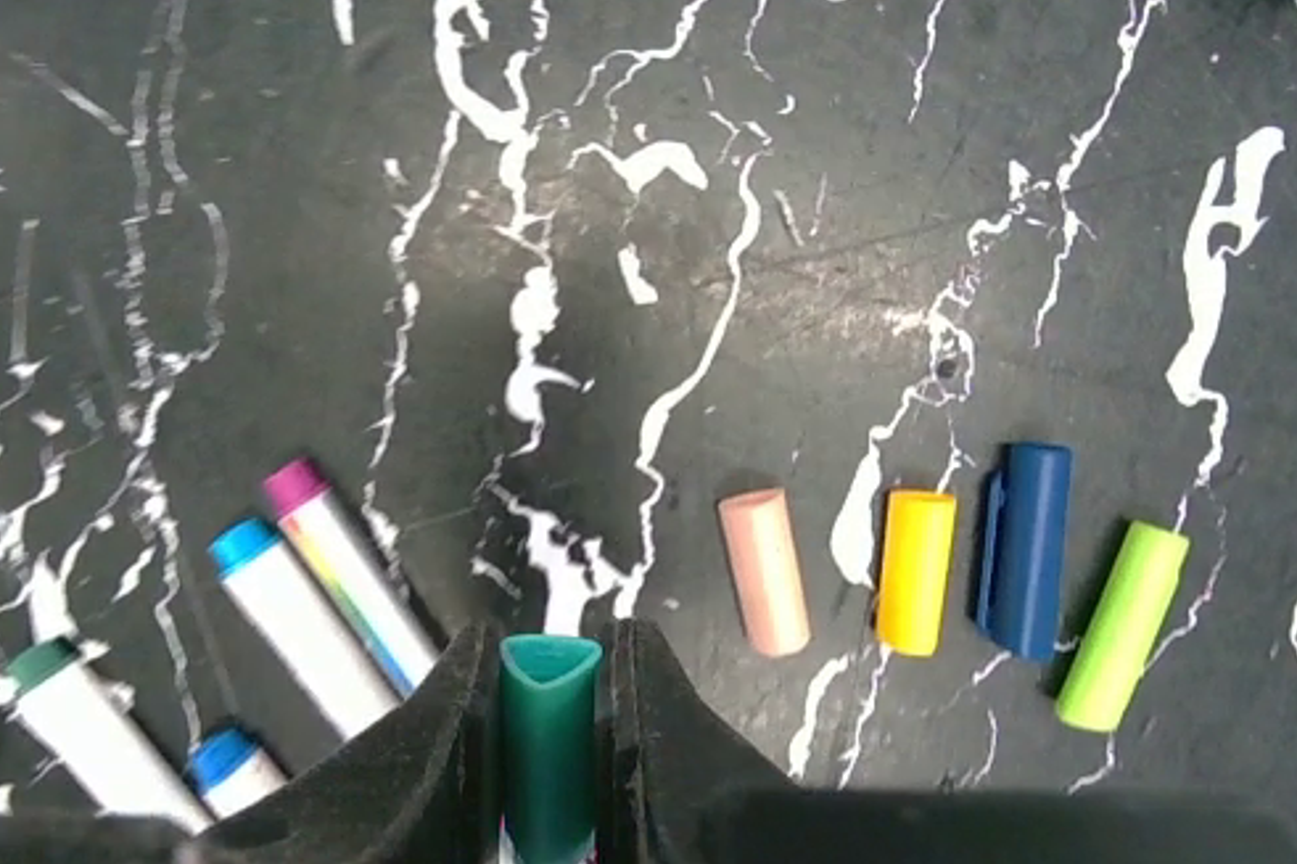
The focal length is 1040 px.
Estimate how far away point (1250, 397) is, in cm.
20.2
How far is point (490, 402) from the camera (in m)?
0.20
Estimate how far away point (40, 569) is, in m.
0.20
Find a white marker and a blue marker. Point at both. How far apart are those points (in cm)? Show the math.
White marker: pixel (260, 574), depth ≈ 19.1 cm
Blue marker: pixel (1018, 614), depth ≈ 19.9 cm
Gap across the image ≈ 14.3 cm
Depth gap = 19.9 - 19.1 = 0.8 cm
Total distance = √(gap across the image² + depth gap²) = √(14.3² + 0.8²) = 14.3 cm
